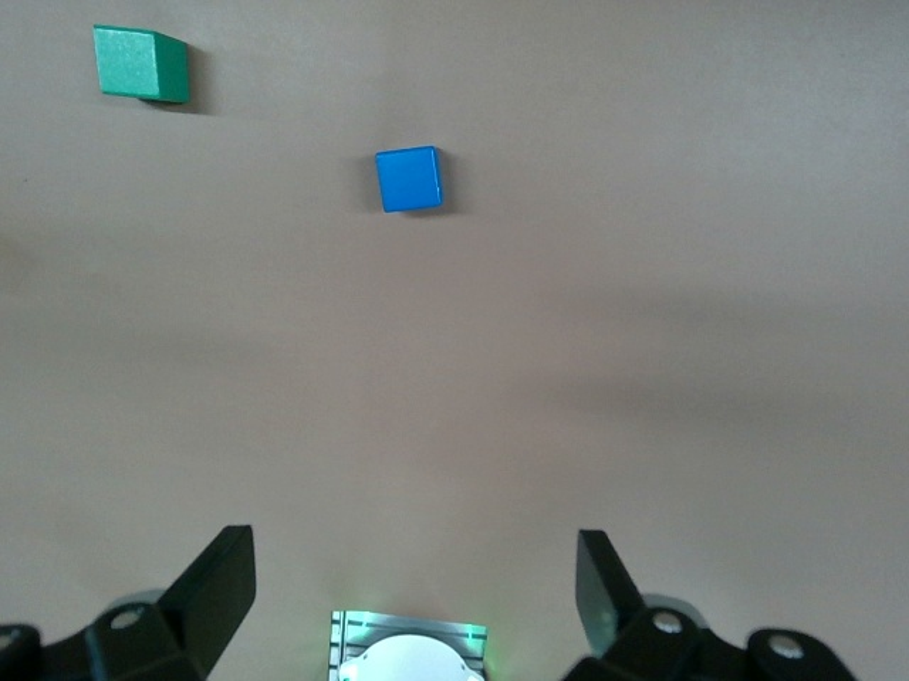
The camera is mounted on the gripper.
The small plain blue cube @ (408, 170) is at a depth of 46 cm.
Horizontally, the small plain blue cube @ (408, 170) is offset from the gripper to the left.
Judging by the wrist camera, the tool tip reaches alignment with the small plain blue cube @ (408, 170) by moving up.
